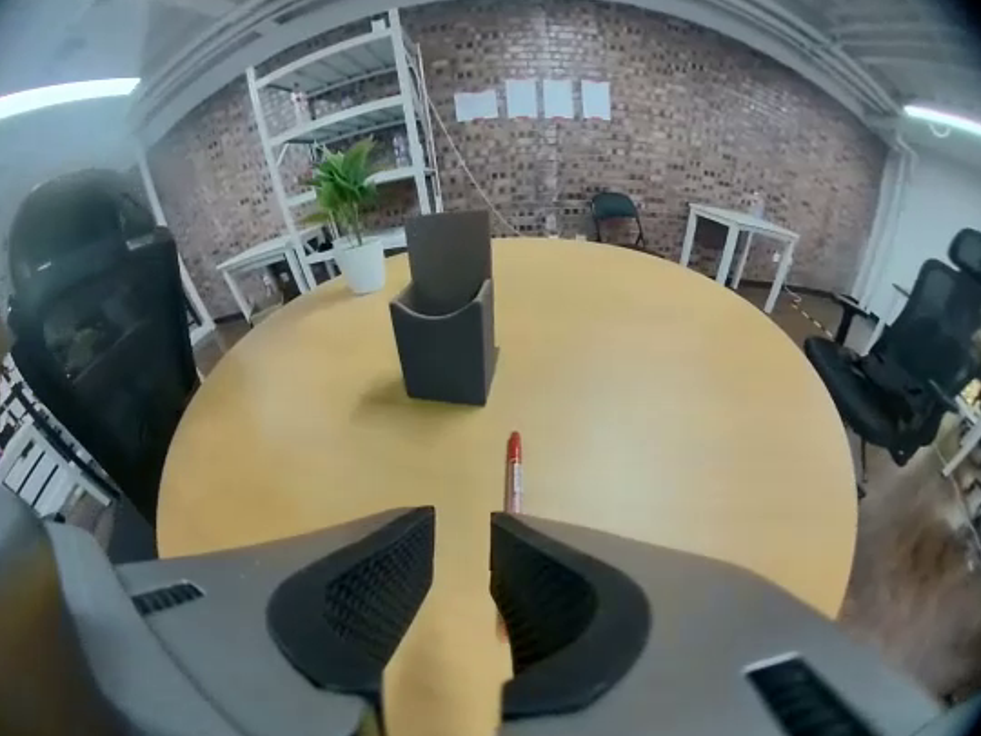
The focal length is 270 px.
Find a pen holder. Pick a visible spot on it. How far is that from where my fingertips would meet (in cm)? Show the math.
Where the fingertips would meet: pixel (452, 507), depth ≈ 10.7 cm
Pen holder: pixel (449, 337), depth ≈ 22.6 cm
Forward = object depth - fingertip depth = 22.6 - 10.7 = 11.9 cm
Right of the fingertips ≈ -1.0 cm
Down from the fingertips ≈ -8.8 cm
Total distance = √(forward² + right² + down²) = √(11.9² + (-1.0)² + (-8.8)²) = 14.8 cm
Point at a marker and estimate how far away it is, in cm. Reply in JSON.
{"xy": [513, 467], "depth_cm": 19.8}
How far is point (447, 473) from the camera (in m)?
0.202
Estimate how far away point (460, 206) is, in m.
1.906
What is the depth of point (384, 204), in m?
1.935
